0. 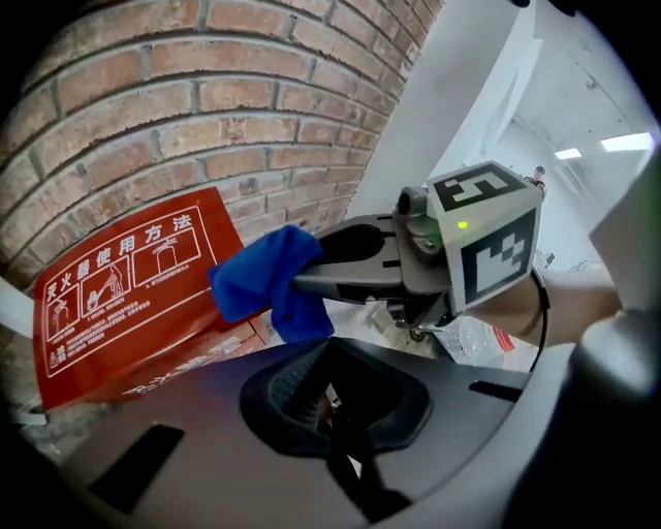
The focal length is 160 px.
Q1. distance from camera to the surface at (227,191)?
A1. 260 millimetres.

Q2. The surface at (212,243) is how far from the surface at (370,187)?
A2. 534 millimetres.

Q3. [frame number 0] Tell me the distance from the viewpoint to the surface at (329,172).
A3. 417 millimetres.

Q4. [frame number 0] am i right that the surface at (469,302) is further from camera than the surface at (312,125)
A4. Nope.

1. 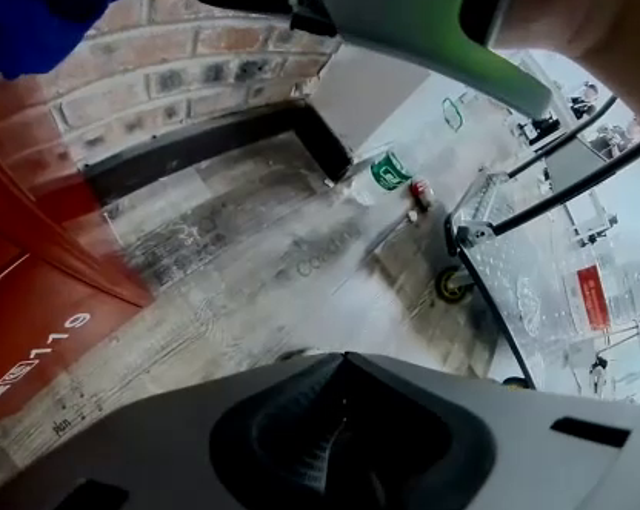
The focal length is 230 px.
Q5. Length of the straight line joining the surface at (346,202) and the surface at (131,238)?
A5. 499 millimetres.

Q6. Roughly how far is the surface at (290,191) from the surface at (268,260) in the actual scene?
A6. 183 millimetres.

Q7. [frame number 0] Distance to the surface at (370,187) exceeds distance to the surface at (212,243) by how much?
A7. 377 millimetres.

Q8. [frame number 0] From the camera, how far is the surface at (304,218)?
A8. 508 millimetres.

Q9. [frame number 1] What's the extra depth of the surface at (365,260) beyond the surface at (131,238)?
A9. 222 millimetres.

